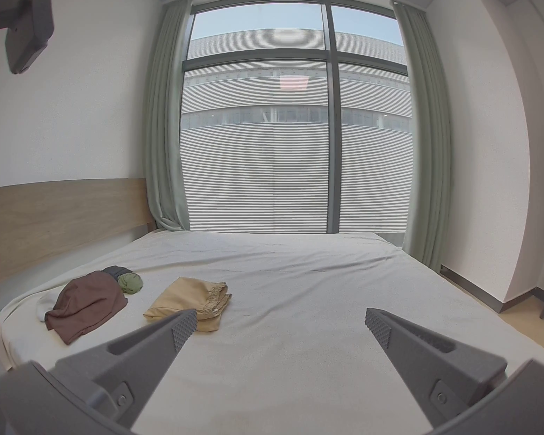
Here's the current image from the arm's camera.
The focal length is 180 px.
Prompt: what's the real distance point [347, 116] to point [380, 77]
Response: approx. 0.564 metres

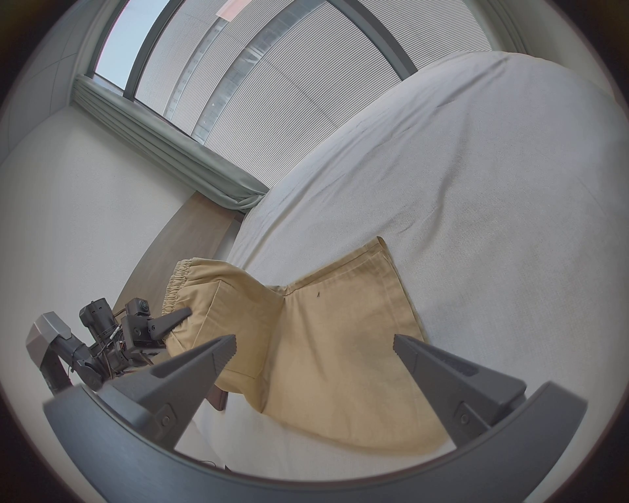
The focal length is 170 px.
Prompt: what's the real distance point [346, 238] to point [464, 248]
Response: approx. 0.200 metres

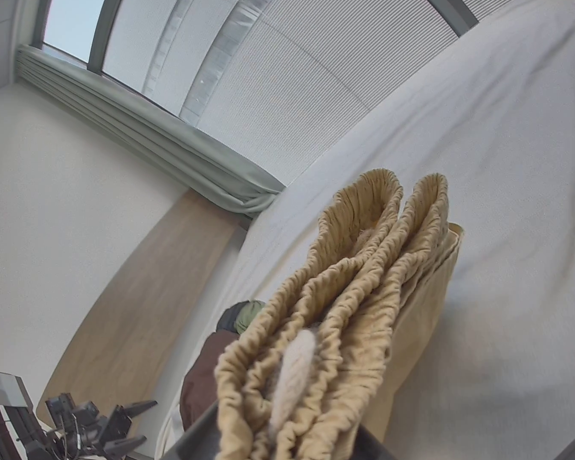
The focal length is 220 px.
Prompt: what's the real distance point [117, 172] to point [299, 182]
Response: approx. 1.100 metres

